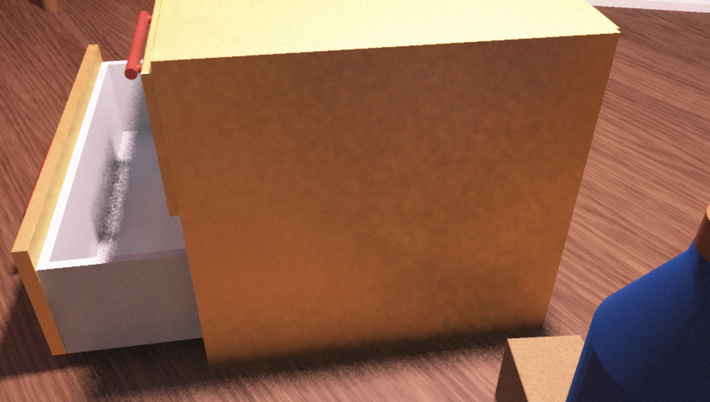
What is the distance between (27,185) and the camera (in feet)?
2.666

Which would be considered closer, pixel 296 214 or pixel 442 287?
pixel 296 214

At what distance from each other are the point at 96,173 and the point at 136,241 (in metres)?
0.087

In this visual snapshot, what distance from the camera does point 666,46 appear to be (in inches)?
45.69

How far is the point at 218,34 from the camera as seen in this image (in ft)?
1.462

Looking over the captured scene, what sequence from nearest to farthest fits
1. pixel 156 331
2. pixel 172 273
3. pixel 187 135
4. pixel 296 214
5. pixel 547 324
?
pixel 187 135, pixel 296 214, pixel 172 273, pixel 156 331, pixel 547 324

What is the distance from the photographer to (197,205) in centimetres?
48.2

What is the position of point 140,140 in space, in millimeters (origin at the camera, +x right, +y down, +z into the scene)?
(-280, -79, 863)

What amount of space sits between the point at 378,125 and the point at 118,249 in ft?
1.186

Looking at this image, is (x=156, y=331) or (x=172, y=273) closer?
(x=172, y=273)

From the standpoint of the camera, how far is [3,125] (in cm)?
92.7

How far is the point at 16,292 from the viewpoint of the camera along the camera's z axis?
666 mm

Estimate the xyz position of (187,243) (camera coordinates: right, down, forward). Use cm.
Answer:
(-12.7, 3.2, 50.1)

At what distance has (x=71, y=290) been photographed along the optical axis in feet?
1.780

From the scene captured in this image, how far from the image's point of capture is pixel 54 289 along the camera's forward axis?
0.539 m

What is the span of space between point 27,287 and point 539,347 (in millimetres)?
412

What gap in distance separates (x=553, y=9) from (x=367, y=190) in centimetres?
19.1

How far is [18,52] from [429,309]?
89.7 centimetres

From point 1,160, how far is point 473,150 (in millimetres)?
656

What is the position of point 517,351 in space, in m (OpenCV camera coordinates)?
(0.128, 0.118, 0.521)

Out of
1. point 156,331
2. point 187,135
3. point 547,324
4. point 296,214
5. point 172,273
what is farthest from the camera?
point 547,324

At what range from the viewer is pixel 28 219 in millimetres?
538
